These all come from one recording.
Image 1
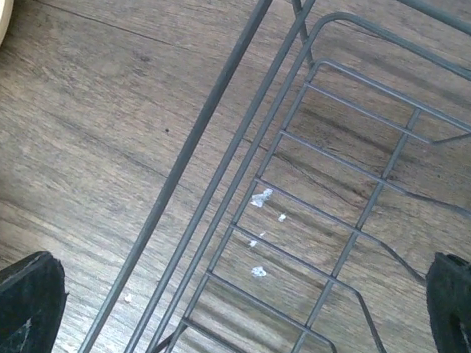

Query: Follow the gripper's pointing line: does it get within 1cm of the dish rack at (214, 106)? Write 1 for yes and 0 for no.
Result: 0
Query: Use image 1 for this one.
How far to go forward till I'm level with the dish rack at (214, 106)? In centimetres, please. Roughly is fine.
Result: 5cm
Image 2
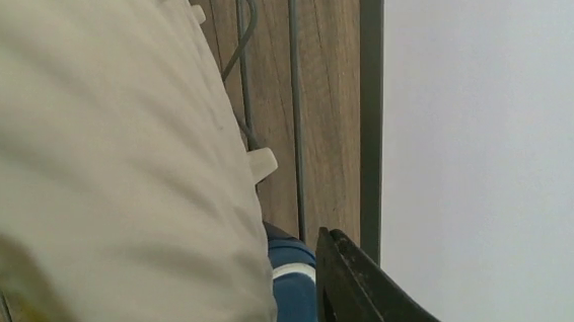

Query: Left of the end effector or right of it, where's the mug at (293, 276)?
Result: right
